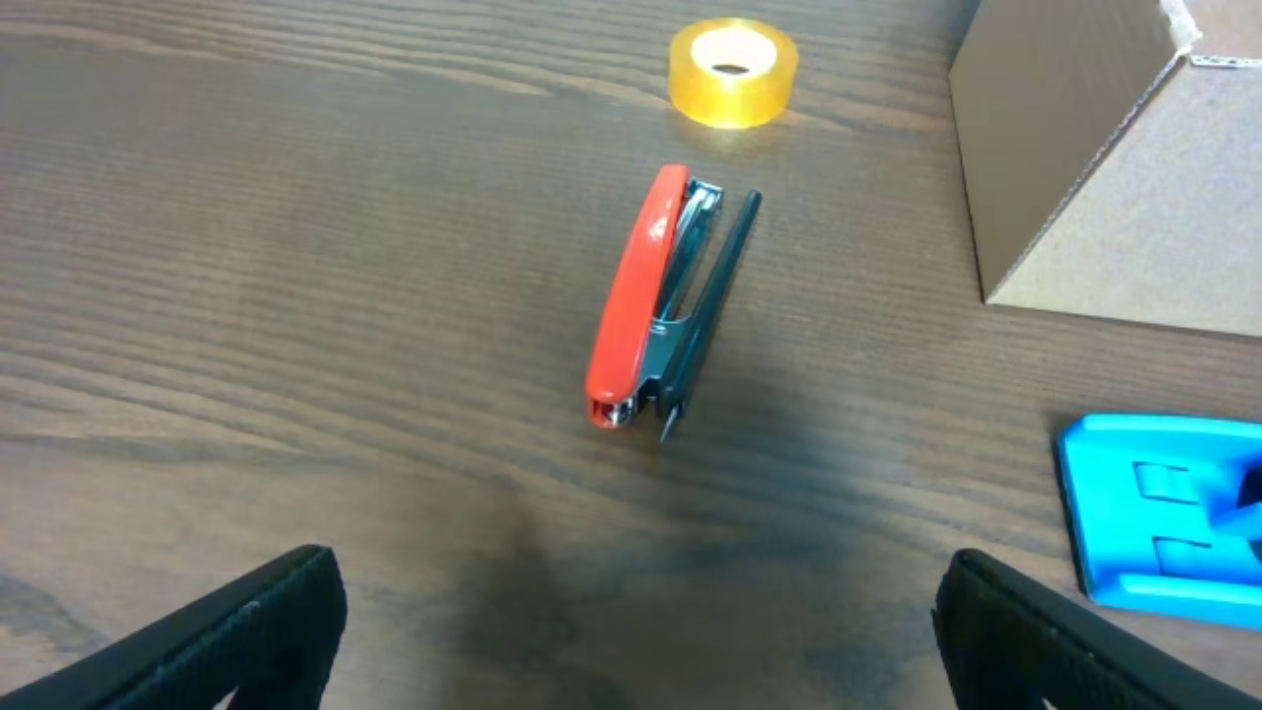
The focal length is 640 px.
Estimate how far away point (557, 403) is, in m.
0.21
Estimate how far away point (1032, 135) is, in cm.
20.6
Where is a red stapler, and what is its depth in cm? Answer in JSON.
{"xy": [651, 352], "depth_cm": 19.6}
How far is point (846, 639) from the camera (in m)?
0.17
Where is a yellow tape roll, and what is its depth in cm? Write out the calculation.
Pixel: (734, 56)
Edges: (669, 72), (795, 72)
Size in the image = 795 - 669 = 126 px
Physical size: about 5.3 cm
Depth = focal length * physical size / size in the image = 640 * 5.3 / 126 = 26.9 cm
